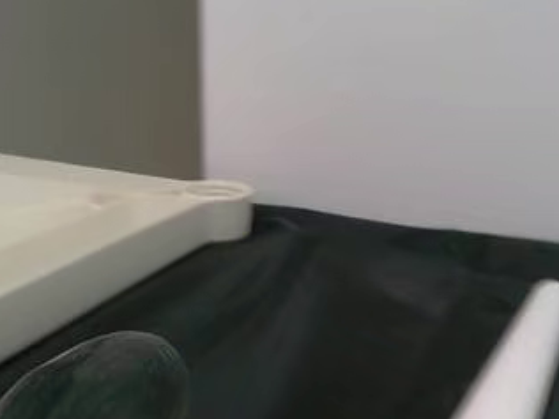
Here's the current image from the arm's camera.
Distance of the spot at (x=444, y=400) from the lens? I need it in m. 0.316 m
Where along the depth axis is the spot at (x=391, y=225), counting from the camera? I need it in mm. 570 mm
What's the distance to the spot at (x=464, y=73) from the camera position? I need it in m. 0.529 m
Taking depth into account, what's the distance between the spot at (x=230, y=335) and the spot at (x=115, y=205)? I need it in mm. 189 mm
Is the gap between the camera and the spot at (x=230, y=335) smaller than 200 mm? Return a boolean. false
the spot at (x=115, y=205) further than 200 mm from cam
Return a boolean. true
